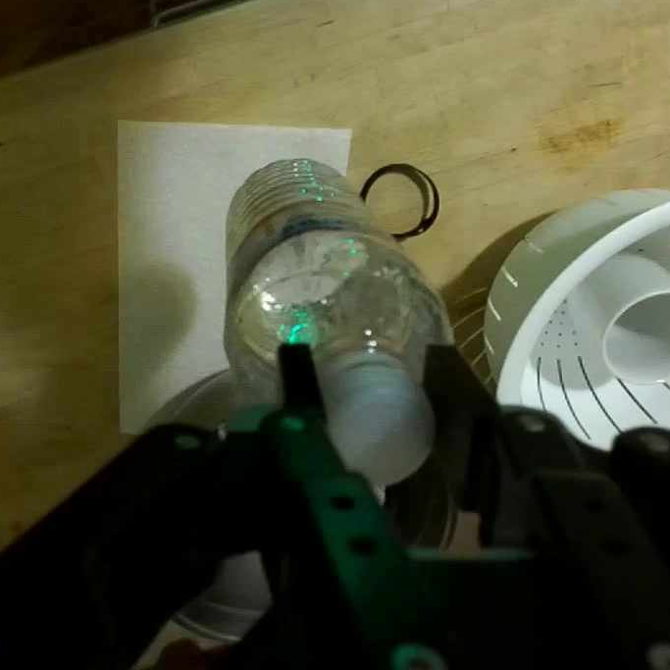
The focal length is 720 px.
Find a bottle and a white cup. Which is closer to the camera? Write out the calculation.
Bottle: at (331, 293), depth ≈ 19.3 cm
White cup: at (648, 320), depth ≈ 60.3 cm
Compare the depths: 19.3 < 60.3
Answer: bottle
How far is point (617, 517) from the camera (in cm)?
9.4
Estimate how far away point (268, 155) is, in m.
0.546
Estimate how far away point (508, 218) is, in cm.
59.5
